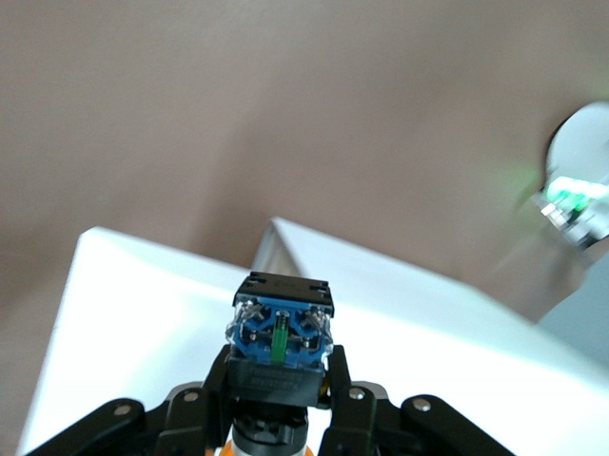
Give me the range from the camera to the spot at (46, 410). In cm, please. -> Estimated at 27.3 centimetres.
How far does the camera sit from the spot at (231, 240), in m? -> 0.522 metres or so.
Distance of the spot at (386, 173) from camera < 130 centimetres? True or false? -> true
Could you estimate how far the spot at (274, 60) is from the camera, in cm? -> 46.6 centimetres from the camera.
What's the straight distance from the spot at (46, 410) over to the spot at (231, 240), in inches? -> I get 11.4 inches.
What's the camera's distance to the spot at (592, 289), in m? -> 0.687 metres from the camera.
